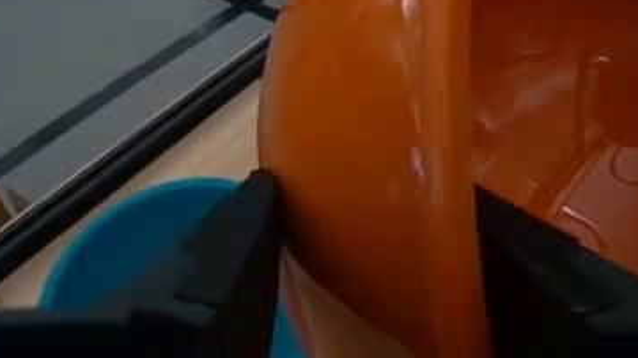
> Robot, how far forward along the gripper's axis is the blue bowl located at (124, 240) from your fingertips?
Something like 7.9 inches.
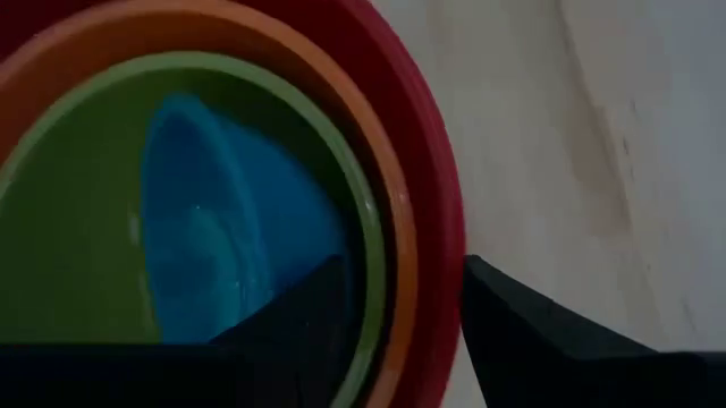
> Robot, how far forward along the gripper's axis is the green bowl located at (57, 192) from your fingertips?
Something like 1.7 inches.
